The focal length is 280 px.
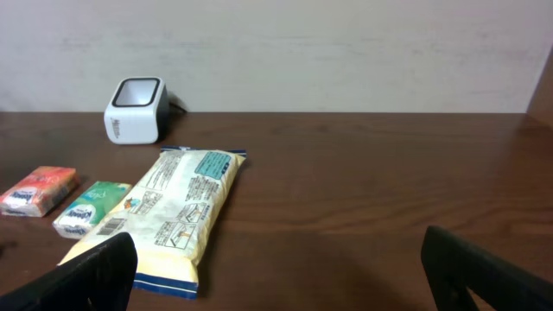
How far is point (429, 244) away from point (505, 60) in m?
0.648

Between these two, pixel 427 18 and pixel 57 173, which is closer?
pixel 57 173

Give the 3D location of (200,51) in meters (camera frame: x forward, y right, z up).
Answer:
(0.548, -0.145, 0.202)

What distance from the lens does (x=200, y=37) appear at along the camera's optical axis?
53.5 centimetres

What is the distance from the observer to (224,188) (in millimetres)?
338

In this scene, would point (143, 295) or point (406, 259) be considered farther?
point (406, 259)

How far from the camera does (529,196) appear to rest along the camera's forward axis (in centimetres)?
36.4

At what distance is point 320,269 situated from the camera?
0.899 ft

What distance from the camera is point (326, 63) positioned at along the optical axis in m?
0.557

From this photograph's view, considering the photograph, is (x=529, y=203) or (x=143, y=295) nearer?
(x=143, y=295)

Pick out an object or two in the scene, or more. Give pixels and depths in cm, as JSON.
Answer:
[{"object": "white barcode scanner", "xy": [135, 110], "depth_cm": 46.6}, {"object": "long white snack bag", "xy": [177, 212], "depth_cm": 29.1}]

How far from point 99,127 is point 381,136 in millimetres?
547

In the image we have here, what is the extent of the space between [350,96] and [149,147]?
0.407 m

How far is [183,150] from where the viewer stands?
1.292ft

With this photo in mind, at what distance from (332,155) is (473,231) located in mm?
210

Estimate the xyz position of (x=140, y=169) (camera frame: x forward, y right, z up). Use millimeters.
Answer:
(428, -204, -24)

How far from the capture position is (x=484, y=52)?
541 mm

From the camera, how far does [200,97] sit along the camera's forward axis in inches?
23.47
